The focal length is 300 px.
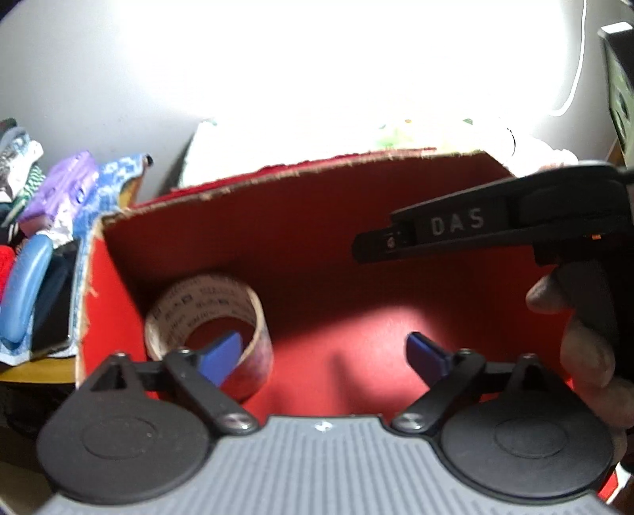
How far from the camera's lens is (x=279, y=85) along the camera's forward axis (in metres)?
0.52

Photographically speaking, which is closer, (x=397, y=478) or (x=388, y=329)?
(x=397, y=478)

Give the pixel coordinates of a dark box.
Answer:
(618, 87)

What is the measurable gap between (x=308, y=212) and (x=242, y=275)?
0.07 metres

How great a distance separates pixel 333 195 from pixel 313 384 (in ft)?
0.47

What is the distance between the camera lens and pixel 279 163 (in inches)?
16.38

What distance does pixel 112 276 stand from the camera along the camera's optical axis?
0.471 ft

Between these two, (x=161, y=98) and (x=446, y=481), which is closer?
(x=446, y=481)

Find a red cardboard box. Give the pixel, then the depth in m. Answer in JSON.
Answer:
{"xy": [317, 221], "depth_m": 0.213}

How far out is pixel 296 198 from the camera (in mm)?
189

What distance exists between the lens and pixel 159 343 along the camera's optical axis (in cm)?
19.0

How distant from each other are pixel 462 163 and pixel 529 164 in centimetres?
41.6

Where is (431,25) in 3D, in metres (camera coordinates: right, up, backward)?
(0.233, 0.529, -0.461)

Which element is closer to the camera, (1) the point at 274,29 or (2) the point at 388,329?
(2) the point at 388,329

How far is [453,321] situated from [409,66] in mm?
581

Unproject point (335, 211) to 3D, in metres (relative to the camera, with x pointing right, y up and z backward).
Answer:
(0.006, 0.037, -0.212)

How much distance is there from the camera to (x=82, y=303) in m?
0.10

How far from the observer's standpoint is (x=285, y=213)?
0.640 ft

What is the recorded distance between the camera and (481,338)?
0.25 metres
